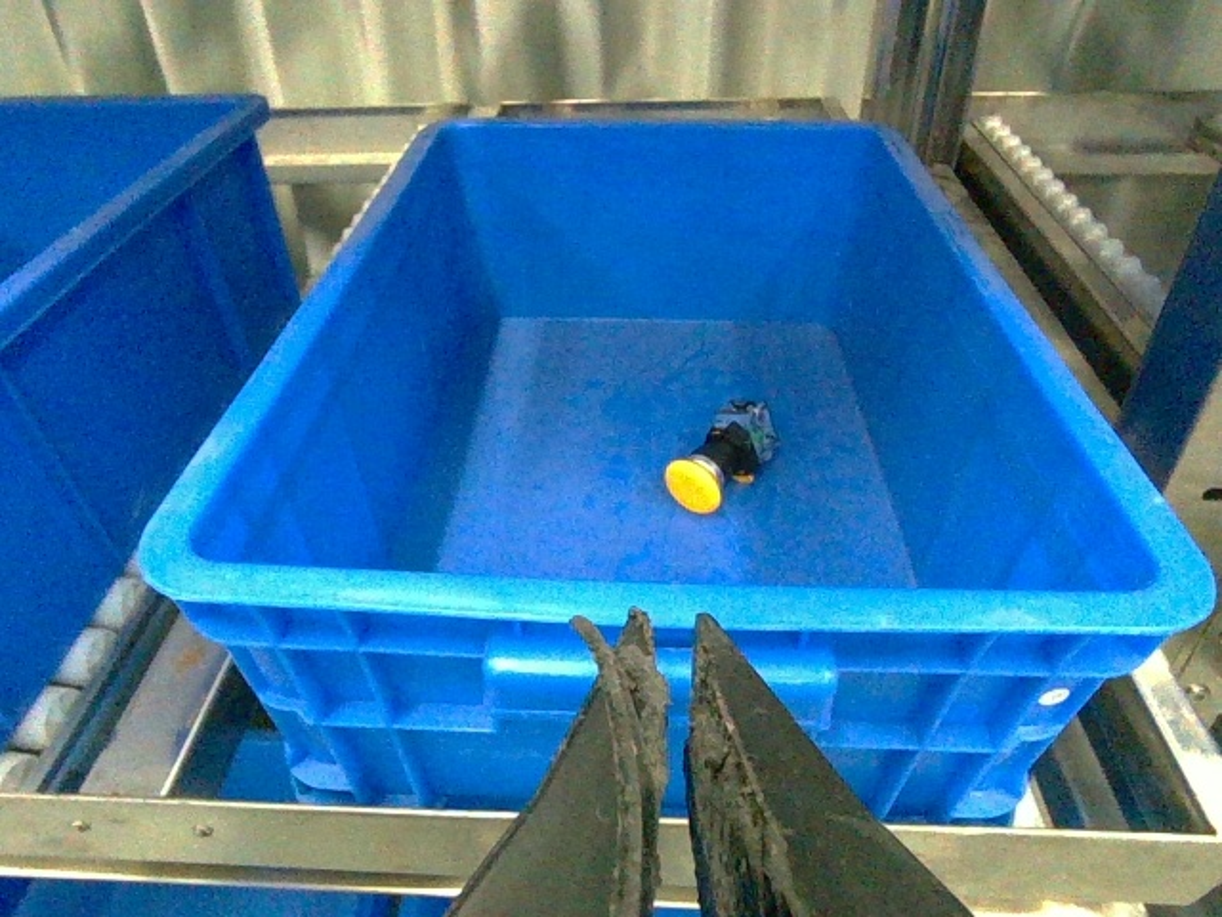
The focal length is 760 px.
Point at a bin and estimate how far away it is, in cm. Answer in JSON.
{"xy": [346, 598], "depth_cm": 22.1}
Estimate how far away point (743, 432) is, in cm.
49.1
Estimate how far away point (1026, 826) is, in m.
0.33
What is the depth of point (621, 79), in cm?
99.2
